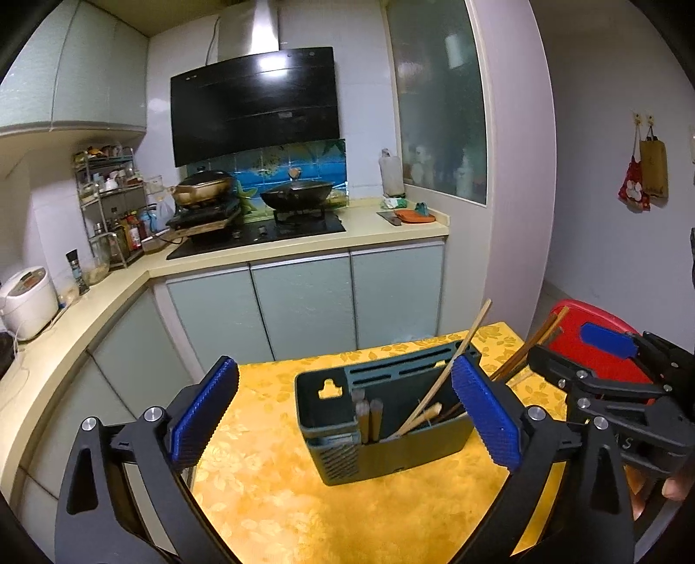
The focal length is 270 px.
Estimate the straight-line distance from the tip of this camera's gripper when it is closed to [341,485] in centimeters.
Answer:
28.5

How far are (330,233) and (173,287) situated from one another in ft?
2.149

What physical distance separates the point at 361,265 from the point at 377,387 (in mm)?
743

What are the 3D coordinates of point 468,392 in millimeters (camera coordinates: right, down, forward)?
(49, 43, 93)

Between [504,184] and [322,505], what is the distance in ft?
2.834

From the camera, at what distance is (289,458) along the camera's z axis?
1.079 ft

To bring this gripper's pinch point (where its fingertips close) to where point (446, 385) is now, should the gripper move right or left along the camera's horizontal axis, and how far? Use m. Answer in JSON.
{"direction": "right", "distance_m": 0.120}

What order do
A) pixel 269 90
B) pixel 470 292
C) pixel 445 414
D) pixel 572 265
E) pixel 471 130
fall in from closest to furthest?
pixel 445 414
pixel 471 130
pixel 470 292
pixel 269 90
pixel 572 265

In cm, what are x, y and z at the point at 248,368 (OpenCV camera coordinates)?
(-20.2, 17.4, 51.0)

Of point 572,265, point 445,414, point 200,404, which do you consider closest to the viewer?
point 200,404

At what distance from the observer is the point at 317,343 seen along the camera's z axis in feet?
3.605

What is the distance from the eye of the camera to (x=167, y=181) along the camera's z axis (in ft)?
3.831

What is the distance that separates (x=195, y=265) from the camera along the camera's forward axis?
2.849 ft

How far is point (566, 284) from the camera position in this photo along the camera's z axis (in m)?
1.632

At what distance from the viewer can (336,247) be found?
93.8 centimetres

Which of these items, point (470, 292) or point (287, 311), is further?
point (287, 311)

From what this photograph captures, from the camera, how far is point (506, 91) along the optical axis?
1.703ft

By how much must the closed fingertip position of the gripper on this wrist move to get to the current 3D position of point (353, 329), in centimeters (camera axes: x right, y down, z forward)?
(3.4, 15.3, 97.0)

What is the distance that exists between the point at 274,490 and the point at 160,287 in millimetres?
915

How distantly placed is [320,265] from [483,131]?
0.712m

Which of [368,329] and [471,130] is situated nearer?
[471,130]

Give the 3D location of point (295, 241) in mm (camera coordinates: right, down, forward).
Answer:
(-177, -152, 925)

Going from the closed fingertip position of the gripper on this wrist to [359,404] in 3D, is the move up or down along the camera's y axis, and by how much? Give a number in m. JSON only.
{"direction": "down", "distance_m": 0.031}

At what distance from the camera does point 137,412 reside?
0.607 meters

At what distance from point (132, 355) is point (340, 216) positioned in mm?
1056

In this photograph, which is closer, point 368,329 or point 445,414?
point 445,414

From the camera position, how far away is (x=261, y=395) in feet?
1.465
